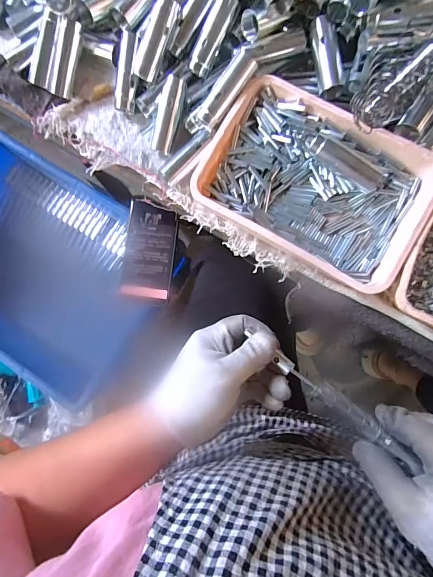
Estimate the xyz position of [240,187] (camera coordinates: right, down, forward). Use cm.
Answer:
(2.3, -9.7, 34.9)

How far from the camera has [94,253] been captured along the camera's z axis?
66.2cm

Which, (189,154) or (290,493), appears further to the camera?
(189,154)

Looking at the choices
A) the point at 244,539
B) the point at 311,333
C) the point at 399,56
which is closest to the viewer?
the point at 244,539

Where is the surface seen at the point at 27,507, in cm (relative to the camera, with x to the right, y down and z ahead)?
(-14.6, 16.9, 28.0)

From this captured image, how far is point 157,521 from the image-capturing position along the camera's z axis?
22.2cm

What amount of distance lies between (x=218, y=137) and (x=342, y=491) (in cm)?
32.4

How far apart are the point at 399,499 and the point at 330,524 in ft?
0.186

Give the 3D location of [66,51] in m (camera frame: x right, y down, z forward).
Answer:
(-0.150, -0.237, 0.365)

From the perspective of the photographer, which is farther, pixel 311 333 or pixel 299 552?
pixel 311 333

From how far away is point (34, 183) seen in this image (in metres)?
0.667

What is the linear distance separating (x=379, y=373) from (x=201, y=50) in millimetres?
766

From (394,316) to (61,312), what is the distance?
1.824 feet

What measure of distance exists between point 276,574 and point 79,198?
63.0 centimetres

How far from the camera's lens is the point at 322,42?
13.45 inches

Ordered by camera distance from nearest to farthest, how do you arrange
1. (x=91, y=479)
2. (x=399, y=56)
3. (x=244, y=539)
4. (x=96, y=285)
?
(x=244, y=539) → (x=91, y=479) → (x=399, y=56) → (x=96, y=285)

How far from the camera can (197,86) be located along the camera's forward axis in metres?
0.375

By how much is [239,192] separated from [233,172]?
20 millimetres

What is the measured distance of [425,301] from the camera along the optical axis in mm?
329

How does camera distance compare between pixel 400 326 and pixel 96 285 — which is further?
pixel 96 285

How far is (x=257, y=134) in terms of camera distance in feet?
1.162

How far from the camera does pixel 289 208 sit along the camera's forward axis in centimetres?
35.7

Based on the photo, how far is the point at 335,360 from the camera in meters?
0.898
